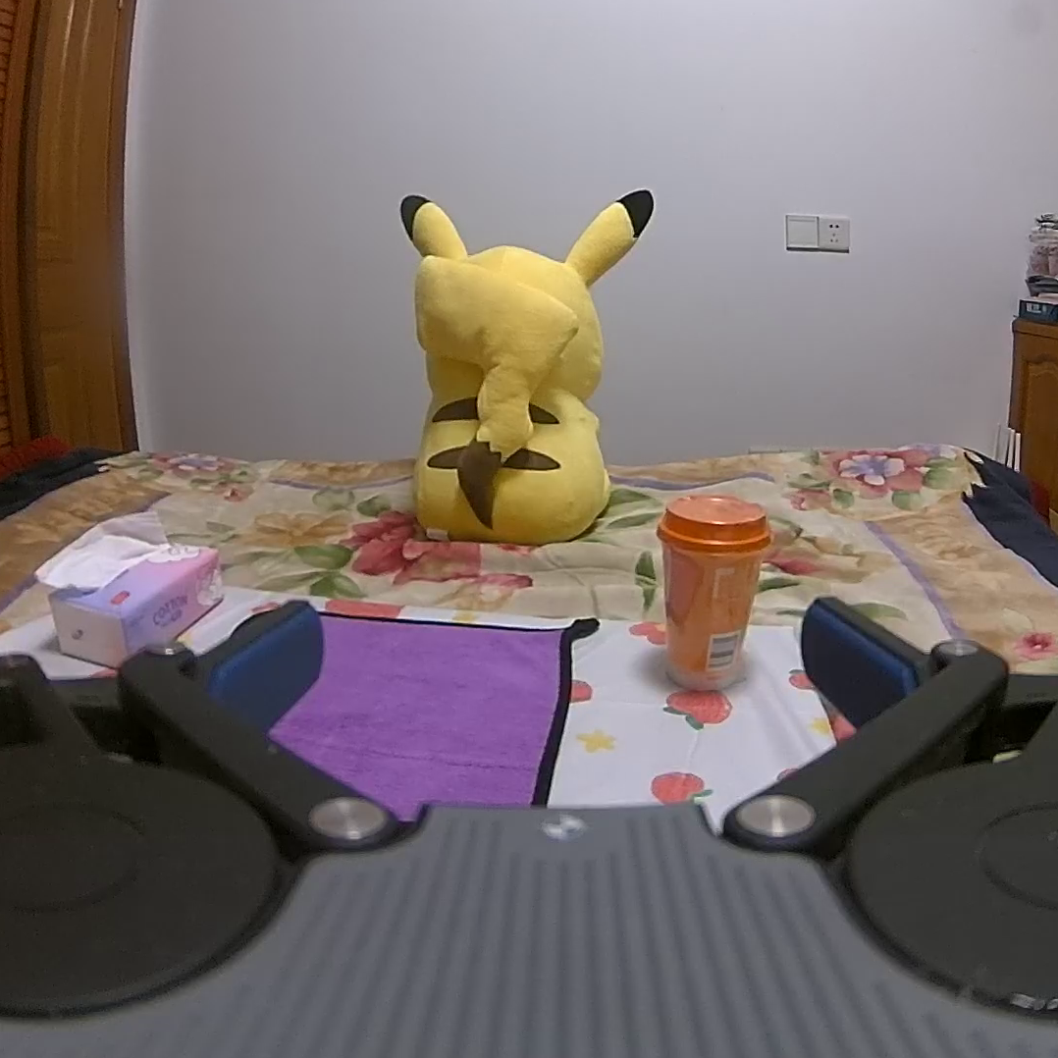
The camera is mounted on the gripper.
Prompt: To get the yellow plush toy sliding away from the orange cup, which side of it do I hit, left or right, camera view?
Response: Right

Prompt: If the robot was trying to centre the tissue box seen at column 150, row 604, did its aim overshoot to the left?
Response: No

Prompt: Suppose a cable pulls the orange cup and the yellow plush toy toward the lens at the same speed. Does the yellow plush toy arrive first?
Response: No

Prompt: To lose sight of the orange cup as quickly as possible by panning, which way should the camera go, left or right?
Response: Left

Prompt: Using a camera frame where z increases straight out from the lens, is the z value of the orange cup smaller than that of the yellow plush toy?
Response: Yes

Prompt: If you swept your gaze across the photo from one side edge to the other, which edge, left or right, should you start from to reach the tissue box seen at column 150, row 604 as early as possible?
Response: Left

